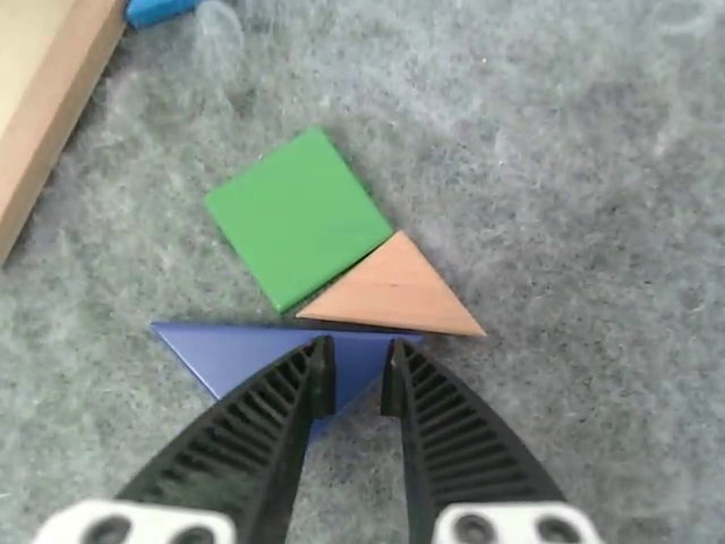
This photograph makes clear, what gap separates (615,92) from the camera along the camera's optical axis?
0.145m

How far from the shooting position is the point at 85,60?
0.132 metres

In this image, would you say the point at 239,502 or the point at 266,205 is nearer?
the point at 239,502

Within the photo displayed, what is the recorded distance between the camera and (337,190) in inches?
5.20

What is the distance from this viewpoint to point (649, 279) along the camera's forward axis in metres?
0.142

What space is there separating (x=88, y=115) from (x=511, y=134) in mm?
116

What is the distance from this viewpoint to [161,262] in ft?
0.449

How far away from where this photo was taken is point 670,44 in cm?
14.7

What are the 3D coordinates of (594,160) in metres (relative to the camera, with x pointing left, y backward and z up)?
(-0.062, -0.144, 0.031)

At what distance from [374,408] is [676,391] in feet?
0.272

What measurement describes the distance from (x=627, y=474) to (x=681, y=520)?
20 mm

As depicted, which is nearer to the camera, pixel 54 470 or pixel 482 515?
pixel 482 515

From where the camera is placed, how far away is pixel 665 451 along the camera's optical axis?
5.47 inches

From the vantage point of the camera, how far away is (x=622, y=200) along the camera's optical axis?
0.470ft

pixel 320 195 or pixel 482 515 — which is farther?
pixel 320 195

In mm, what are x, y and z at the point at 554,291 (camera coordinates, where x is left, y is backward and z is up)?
(-50, -141, -5)

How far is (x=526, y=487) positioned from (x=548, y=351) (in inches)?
2.49

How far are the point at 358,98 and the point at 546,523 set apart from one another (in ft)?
0.372

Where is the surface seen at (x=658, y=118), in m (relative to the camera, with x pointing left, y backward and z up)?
(-0.081, -0.145, 0.044)

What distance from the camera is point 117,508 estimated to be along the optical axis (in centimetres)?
7.3
